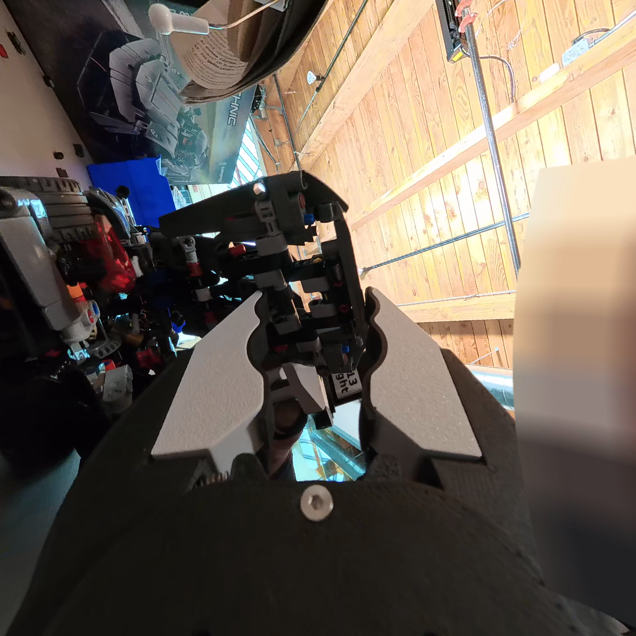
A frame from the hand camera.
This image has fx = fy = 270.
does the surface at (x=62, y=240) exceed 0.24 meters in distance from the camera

no

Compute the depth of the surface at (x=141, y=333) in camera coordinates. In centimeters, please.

The depth is 15.0 centimeters.

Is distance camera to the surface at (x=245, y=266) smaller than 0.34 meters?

yes

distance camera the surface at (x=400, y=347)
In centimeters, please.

Somewhere near 9.2 centimeters.

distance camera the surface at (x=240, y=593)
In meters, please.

Depth: 0.039 meters.

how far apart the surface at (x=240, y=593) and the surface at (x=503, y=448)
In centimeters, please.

It's about 6.0 centimeters.

